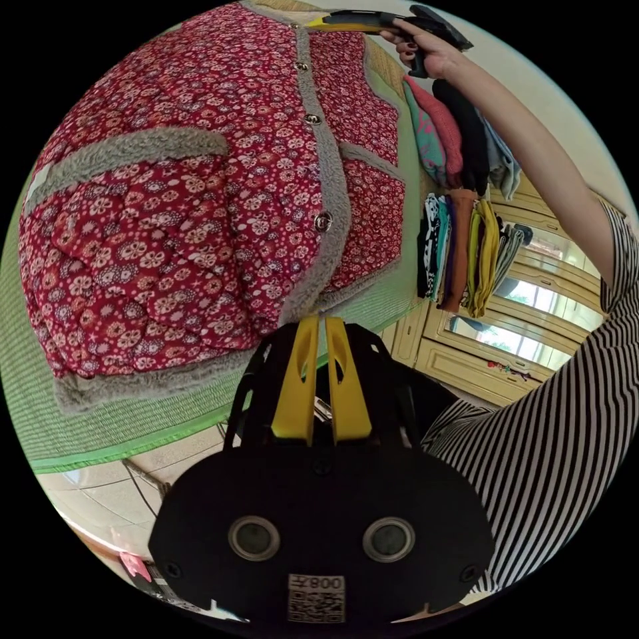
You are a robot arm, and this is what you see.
Q1. How much distance lies between point (365, 471) and point (249, 475), point to point in cm? Round it.
A1. 3 cm.

Q2. Does point (271, 478) appear deeper in the image than point (478, 301)?
A2. No.

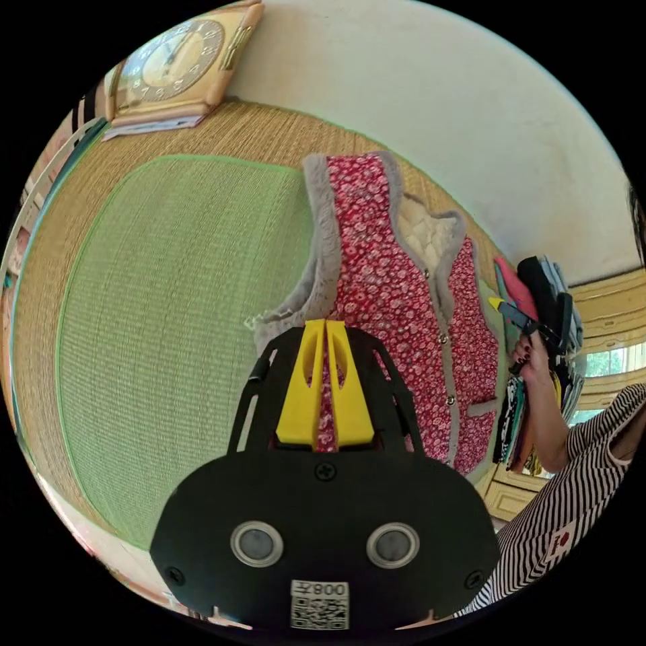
Q3. How much distance lies between point (305, 262) and point (246, 297), point to point in cm? Round it.
A3. 8 cm.

Q4. Does point (305, 262) appear deeper in the image than point (239, 306)?
A4. Yes.

